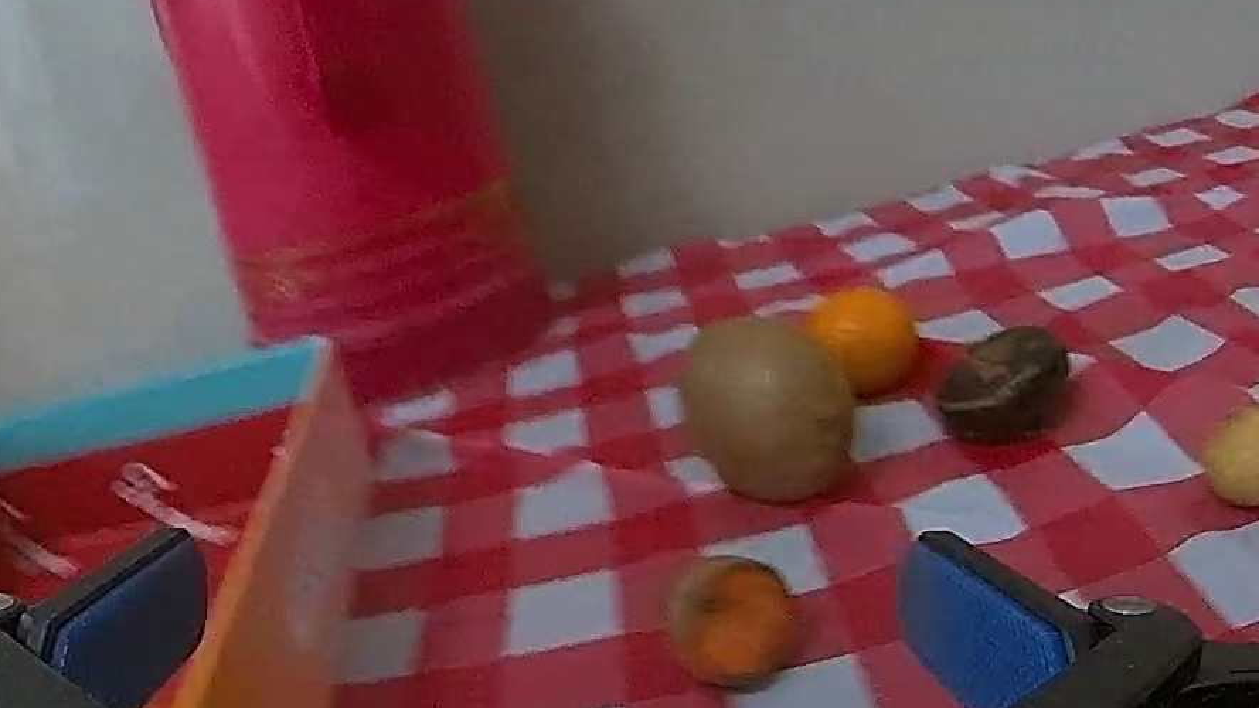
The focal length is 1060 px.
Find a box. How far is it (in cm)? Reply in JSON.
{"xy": [214, 466], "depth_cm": 38.7}
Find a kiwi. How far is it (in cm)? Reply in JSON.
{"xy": [765, 395], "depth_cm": 28.8}
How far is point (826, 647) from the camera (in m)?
0.234
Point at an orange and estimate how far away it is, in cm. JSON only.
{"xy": [867, 332], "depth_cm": 34.8}
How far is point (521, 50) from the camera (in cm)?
58.5
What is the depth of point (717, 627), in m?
0.221
